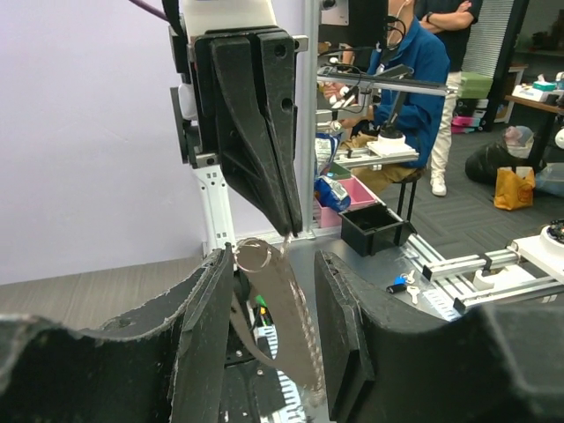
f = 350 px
Q1. If the image were rotated 180 degrees, which side would the key located at (x=414, y=291) be on, right or left?
A1. Left.

Q2. Stitching this image onto the left end of a panorama, would the yellow bag located at (x=514, y=185) sit nearer the stitch line than the far edge?
A2. Yes.

Q3. Suppose a drawer is sized exactly for the black bin located at (x=365, y=235). Could the yellow bag located at (x=514, y=185) go in it?
A3. No.

Q4. Which would need a smaller patch of clear table to be put down, the black bin located at (x=365, y=235) or the yellow bag located at (x=514, y=185)?
A4. The black bin.

